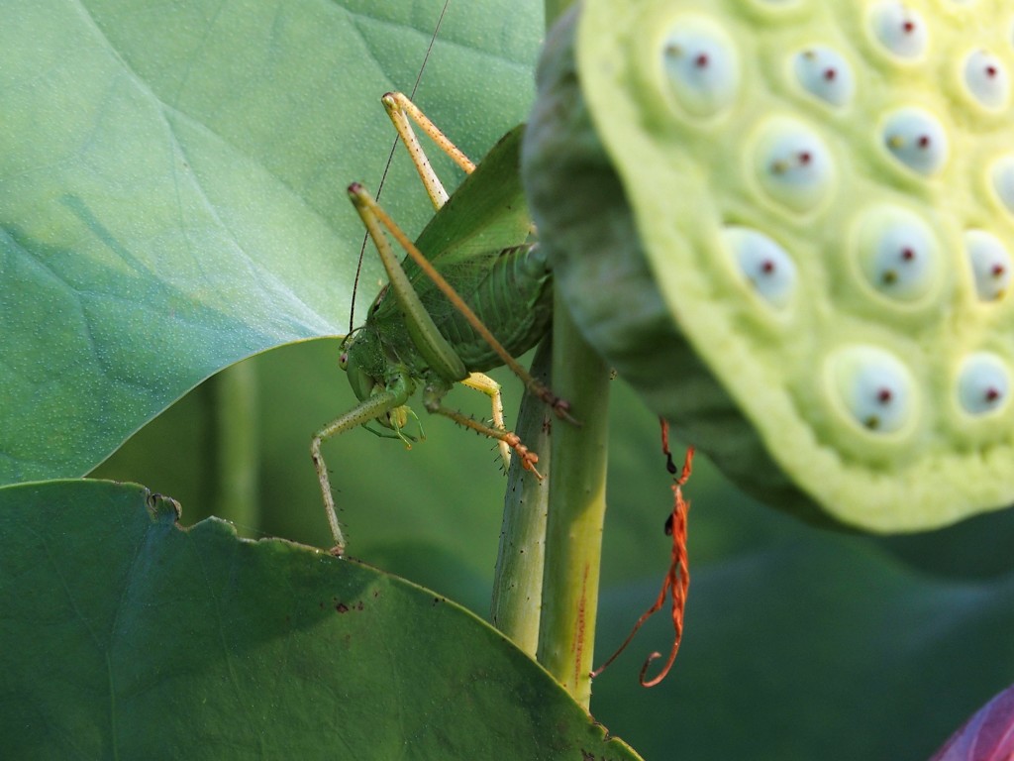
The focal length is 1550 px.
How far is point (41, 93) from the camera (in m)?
0.230
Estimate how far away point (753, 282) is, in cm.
14.1
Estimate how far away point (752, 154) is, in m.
0.142
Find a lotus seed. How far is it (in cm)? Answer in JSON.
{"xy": [701, 66], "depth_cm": 14.2}
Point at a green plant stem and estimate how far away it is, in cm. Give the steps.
Location: (574, 510)
Edge pixels: (558, 294), (571, 693)
Size in pixels = √((571 - 558)² + (693 - 294)²) = 399 px
Actual size ≈ 4.3 cm
Depth = focal length × actual size / size in pixels = 1550 × 4.3 / 399 = 16.7 cm
